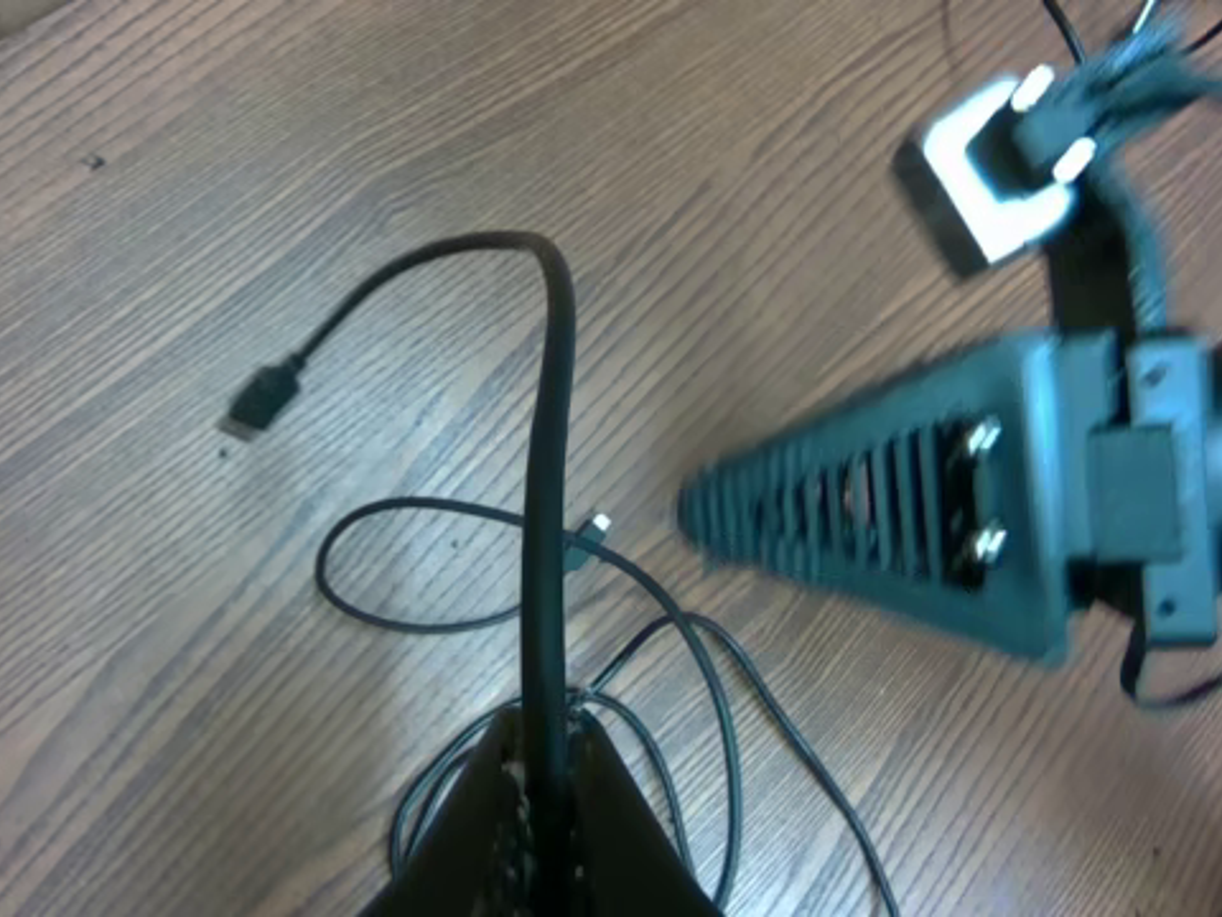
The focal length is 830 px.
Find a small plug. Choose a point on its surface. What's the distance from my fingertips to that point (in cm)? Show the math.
Where the fingertips would meet: pixel (550, 752), depth ~ 9.5 cm
Small plug: pixel (268, 390), depth ~ 38.1 cm
Forward = object depth - fingertip depth = 38.1 - 9.5 = 28.6 cm
Right of the fingertips ~ -13.3 cm
Down from the fingertips ~ -6.5 cm
Straight-line distance = sqrt(forward**2 + right**2 + down**2) = sqrt(28.6**2 + (-13.3)**2 + (-6.5)**2) = 32.2 cm
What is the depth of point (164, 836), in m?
0.341
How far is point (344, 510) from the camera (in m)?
0.380
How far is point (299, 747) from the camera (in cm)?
35.9
